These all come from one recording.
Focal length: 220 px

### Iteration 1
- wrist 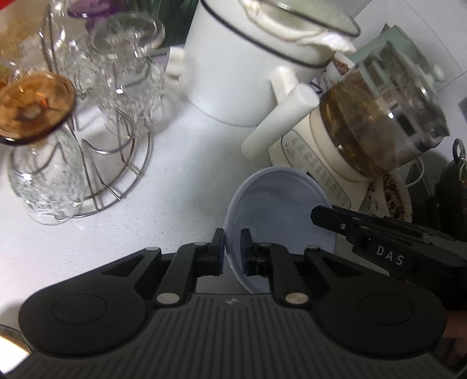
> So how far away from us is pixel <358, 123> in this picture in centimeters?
22.5 cm

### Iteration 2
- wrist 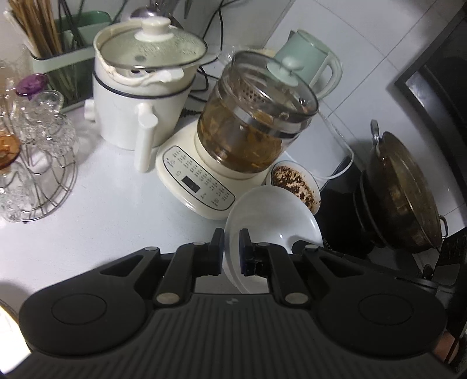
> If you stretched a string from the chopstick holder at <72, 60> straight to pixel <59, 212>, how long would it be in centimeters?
25.0 cm
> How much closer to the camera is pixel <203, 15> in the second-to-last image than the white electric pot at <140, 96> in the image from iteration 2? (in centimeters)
8.8 cm
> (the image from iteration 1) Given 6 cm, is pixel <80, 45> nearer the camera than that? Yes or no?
no
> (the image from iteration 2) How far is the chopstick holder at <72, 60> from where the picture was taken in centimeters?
24.9 cm
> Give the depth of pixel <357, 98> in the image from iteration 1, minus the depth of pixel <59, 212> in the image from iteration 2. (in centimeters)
-3.6 cm
